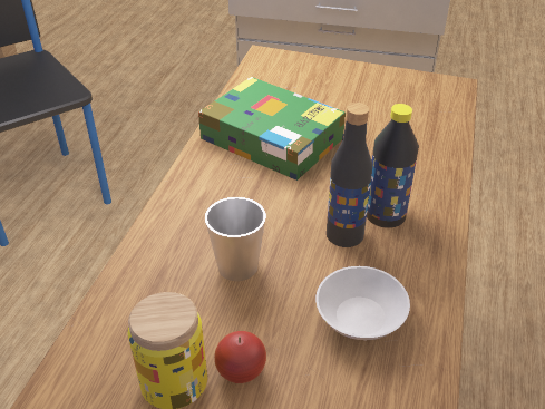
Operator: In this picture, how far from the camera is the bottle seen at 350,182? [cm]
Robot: The range from the camera to the bottle seen at 350,182 is 89.9 cm.
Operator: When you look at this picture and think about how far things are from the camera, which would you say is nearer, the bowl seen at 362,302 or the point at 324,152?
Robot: Comparing how far the bowl seen at 362,302 and the point at 324,152 are from the camera, the nearer is the bowl seen at 362,302.
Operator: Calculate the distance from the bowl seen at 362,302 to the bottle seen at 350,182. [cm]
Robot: The distance separating the bowl seen at 362,302 and the bottle seen at 350,182 is roughly 17.1 cm.
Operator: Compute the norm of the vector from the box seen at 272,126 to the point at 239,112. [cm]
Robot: Going straight from the box seen at 272,126 to the point at 239,112 covers 7.5 cm.
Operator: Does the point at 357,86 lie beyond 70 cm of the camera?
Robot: Yep.
